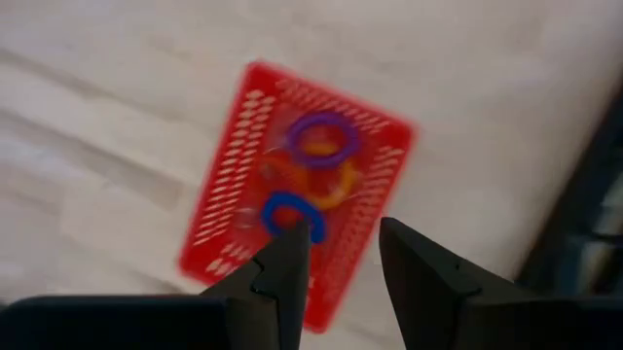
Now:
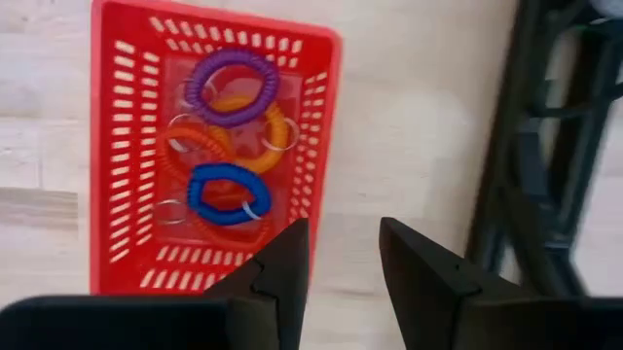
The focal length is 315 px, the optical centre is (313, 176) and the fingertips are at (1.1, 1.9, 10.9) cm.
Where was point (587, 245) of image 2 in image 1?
out of view
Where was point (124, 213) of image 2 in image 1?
[214, 210]
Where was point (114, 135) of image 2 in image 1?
[226, 155]
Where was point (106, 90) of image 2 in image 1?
[233, 125]
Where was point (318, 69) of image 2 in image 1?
[394, 144]
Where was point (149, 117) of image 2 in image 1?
[254, 144]
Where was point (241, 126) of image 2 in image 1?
[319, 169]
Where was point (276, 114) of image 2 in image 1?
[349, 166]
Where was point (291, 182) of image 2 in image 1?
[347, 225]
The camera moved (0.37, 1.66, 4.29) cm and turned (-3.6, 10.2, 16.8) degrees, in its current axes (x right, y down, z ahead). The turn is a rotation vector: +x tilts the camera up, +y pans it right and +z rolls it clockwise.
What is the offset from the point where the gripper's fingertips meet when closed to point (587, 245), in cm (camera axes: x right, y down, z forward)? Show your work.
Match in image 1: out of view, so can't triangulate
Estimated depth ≈ 25.2 cm
Right of the camera ≈ 22.2 cm
Down from the camera ≈ 5.6 cm
Offset = (right, down, depth) - fingertips = (22.2, 5.6, 25.2) - (1.1, 1.9, 10.9) = (21.1, 3.7, 14.3) cm
Between the fingers? no
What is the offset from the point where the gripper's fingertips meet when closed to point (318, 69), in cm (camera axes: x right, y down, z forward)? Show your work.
Match in image 1: (394, 144)
Lens distortion: small
With the camera's turn undone = (394, 144) rotated by (3.6, -10.2, -16.8) degrees = (322, 111)
Disparity in y = 111 - 69 = 42 px
Pixels from centre = 111 - 176 = -65 px
Depth = (focal length * move down - pixels from centre * move ahead) / disparity = (315 * 1.66 - (-65) * 4.29) / 42 = (522.9 - (-278.85)) / 42 = 801.75 / 42 = 19.1 cm
Right of the camera = (x - centre x) * depth / focal length = (318 - 313) * 19.1 / 315 = 0.3 cm
Down from the camera = (y - centre y) * depth / focal length = (69 - 176) * 19.1 / 315 = -6.5 cm
Offset = (right, down, depth) - fingertips = (0.3, -6.5, 19.1) - (1.1, 1.9, 10.9) = (-0.8, -8.4, 8.2) cm
Between the fingers? no
